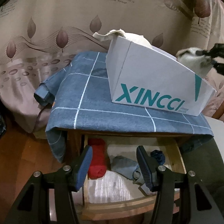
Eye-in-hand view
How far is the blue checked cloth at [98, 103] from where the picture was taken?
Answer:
Maybe 0.188 m.
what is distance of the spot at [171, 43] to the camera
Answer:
Maybe 0.382 m.
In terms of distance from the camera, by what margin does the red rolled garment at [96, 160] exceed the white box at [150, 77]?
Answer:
Looks like 0.115 m.
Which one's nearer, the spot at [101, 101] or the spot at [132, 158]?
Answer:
The spot at [101, 101] is nearer the lens.
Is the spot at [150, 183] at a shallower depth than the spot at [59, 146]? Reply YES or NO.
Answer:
YES
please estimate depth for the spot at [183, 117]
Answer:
Close to 0.231 m.
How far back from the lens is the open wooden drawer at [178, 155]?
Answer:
Its depth is about 0.345 m.
